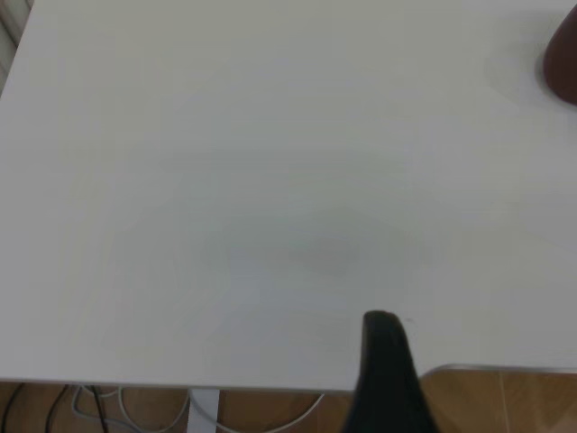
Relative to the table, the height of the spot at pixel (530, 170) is 0.000m.
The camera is 0.466m above the table.
